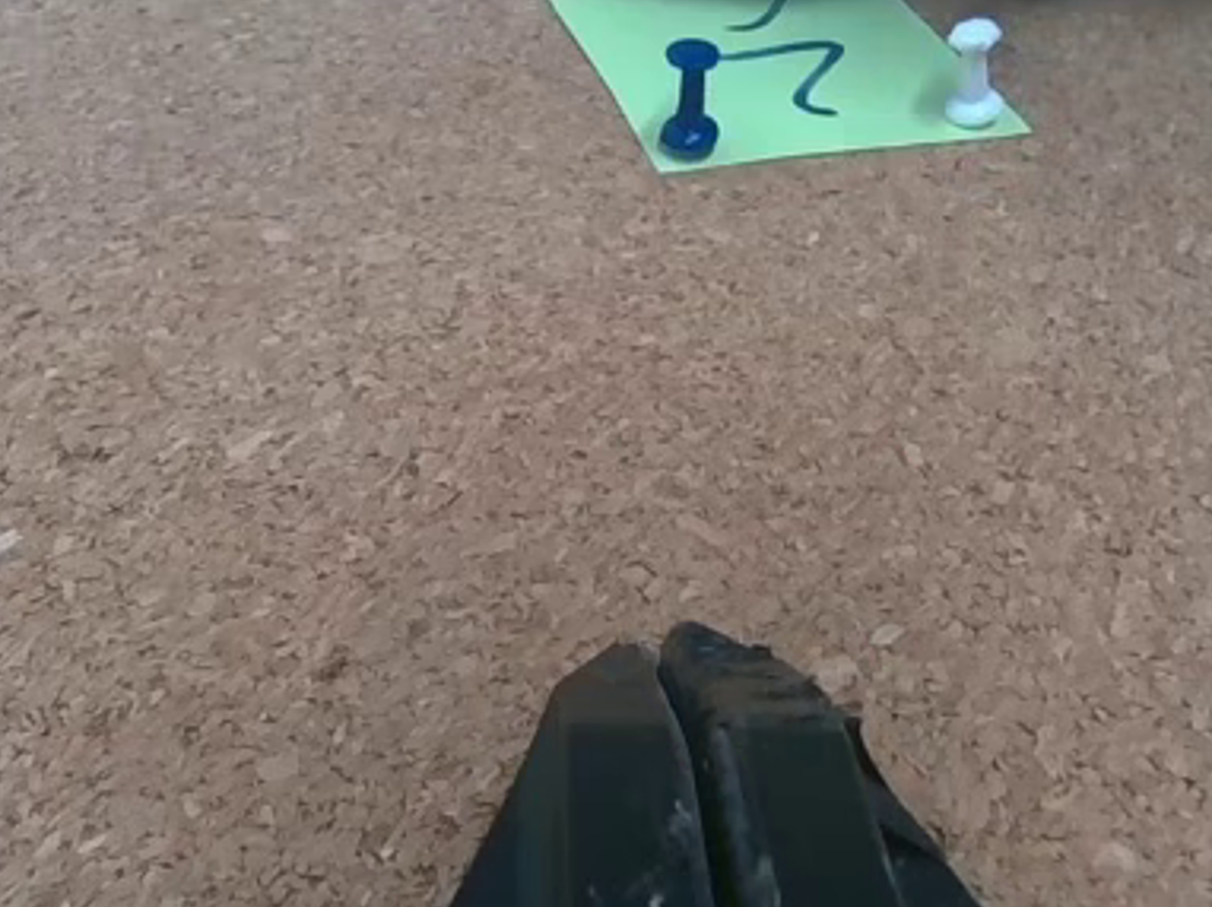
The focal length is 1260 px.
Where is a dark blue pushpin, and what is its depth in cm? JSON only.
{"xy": [686, 134], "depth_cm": 16.2}
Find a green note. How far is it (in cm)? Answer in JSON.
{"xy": [886, 80], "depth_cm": 17.9}
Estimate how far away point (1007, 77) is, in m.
0.182
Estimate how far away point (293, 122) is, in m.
0.166
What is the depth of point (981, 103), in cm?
17.2
